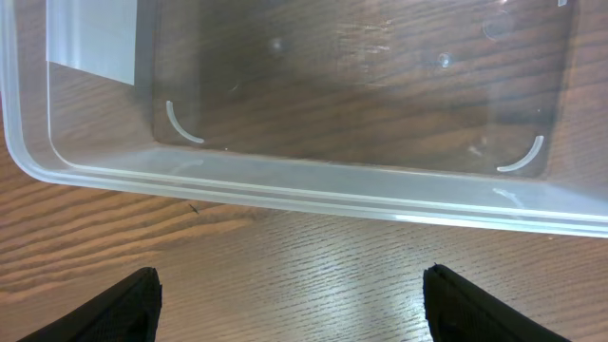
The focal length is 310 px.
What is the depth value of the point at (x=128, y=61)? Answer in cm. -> It's roughly 22.3 cm from the lens.
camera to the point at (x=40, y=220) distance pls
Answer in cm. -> I'd say 23.5 cm.
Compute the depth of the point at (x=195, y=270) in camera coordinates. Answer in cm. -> The camera is 23.7 cm from the point at (x=195, y=270).
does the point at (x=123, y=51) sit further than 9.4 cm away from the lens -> yes
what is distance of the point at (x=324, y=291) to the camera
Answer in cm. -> Around 23.7 cm.
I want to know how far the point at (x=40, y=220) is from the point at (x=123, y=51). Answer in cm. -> I get 14.5 cm.
